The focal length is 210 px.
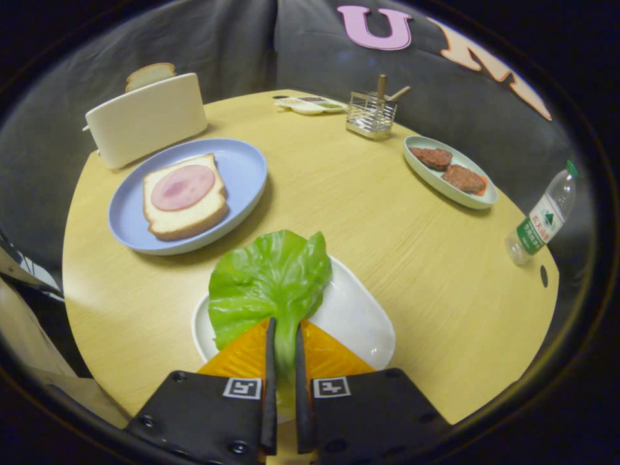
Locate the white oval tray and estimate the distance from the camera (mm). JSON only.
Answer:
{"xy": [360, 316], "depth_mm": 161}

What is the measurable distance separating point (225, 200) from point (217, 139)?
125 mm

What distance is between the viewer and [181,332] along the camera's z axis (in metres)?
0.135

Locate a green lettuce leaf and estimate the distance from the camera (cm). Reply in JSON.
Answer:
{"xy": [267, 284], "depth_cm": 15.1}

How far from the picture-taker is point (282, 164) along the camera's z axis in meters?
0.291

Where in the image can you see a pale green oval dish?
[480,200]

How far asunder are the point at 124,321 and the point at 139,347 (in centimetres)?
3.5

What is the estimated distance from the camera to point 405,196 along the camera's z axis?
26.9cm

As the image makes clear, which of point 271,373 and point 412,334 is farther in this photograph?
point 412,334

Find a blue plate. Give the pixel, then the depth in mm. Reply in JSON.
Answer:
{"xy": [244, 171], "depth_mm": 246}

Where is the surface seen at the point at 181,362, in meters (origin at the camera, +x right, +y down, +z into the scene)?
(-0.103, 0.123, 0.117)

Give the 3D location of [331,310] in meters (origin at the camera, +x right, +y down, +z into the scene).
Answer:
(0.019, 0.074, 0.164)

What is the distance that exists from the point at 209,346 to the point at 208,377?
0.083 meters

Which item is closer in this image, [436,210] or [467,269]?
[467,269]

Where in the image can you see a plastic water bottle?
(541, 219)

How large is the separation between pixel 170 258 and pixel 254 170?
152mm

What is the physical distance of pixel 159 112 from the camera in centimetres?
22.8

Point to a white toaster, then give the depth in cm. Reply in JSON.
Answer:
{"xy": [147, 119], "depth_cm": 22.3}

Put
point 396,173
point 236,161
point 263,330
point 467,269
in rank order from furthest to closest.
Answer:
1. point 396,173
2. point 236,161
3. point 467,269
4. point 263,330

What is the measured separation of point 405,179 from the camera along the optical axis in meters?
0.296

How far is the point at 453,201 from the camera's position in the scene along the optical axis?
27.3 cm

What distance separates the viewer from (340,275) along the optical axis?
182 mm

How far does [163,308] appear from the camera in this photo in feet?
0.477
